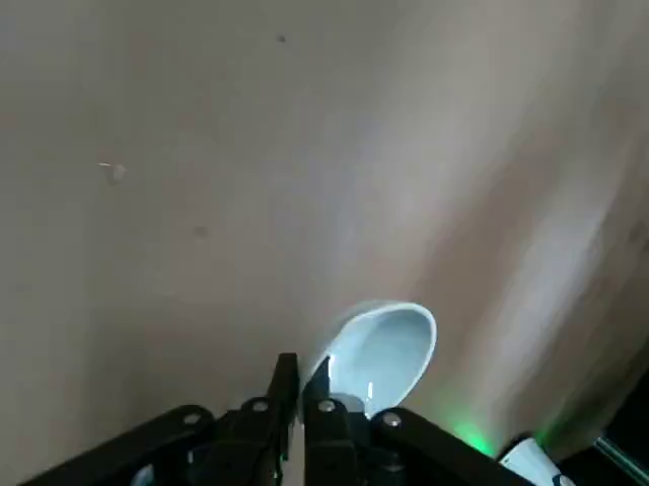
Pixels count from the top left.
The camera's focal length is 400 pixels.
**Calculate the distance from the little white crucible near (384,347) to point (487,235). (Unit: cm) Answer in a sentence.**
The little white crucible near (384,347) and point (487,235) sit about 35.2 cm from each other.

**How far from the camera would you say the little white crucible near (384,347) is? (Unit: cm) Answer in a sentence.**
The camera sees the little white crucible near (384,347) at a depth of 16.2 cm.

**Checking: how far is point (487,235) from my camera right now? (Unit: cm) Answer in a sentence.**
The depth of point (487,235) is 46.6 cm.

